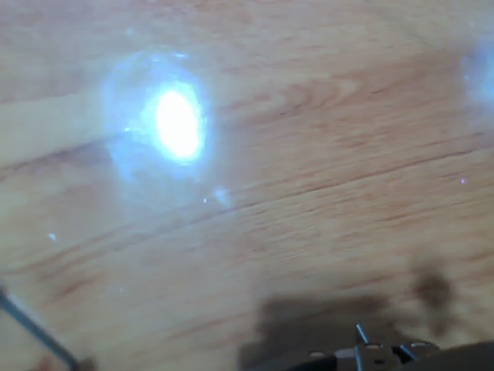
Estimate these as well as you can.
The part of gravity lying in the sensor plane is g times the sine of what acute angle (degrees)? 4
